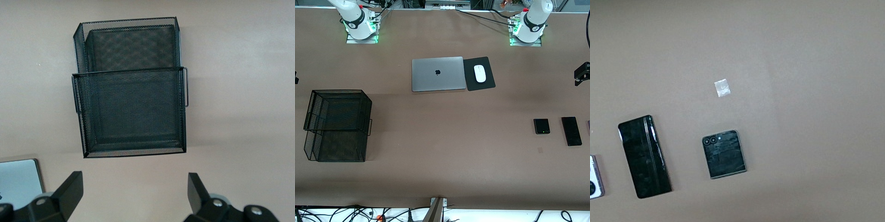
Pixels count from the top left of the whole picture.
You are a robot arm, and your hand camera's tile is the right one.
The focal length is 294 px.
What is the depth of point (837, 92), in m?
0.545
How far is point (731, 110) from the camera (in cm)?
56.6
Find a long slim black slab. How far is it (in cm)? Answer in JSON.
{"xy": [644, 156], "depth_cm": 58.1}
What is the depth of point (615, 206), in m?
0.604
